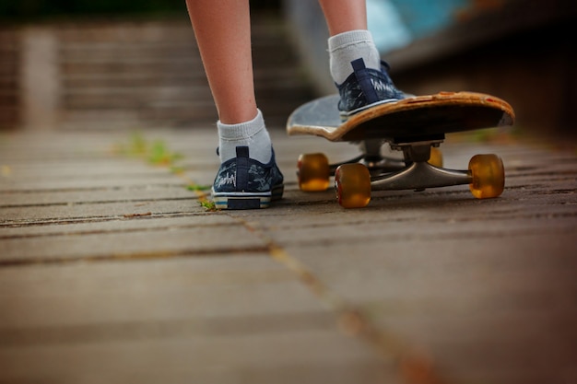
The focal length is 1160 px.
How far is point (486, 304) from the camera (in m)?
0.961
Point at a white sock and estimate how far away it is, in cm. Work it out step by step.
Pixel: (245, 139)
Opposite edges: (218, 137), (269, 140)
Apparent size = sqrt((269 - 218)^2 + (140 - 137)^2) = 51 px
True size: about 6.3 cm
Depth = focal length * true size / apparent size = 1160 * 6.3 / 51 = 143.3 cm
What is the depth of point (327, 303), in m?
0.978
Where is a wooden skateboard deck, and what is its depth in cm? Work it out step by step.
Pixel: (403, 118)
Opposite edges: (287, 123), (512, 110)
Apparent size = sqrt((512 - 287)^2 + (123 - 110)^2) = 225 px
True size: about 26.7 cm
Depth = focal length * true size / apparent size = 1160 * 26.7 / 225 = 137.7 cm
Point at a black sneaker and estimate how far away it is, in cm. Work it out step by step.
Pixel: (247, 182)
Opposite edges: (212, 189), (282, 176)
Apparent size = sqrt((282 - 212)^2 + (189 - 176)^2) = 71 px
True size: about 8.7 cm
Depth = focal length * true size / apparent size = 1160 * 8.7 / 71 = 142.1 cm
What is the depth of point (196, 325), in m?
0.945
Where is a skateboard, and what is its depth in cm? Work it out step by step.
Pixel: (403, 136)
Opposite edges: (300, 157), (512, 123)
Apparent size = sqrt((512 - 300)^2 + (157 - 123)^2) = 215 px
True size: about 25.9 cm
Depth = focal length * true size / apparent size = 1160 * 25.9 / 215 = 139.7 cm
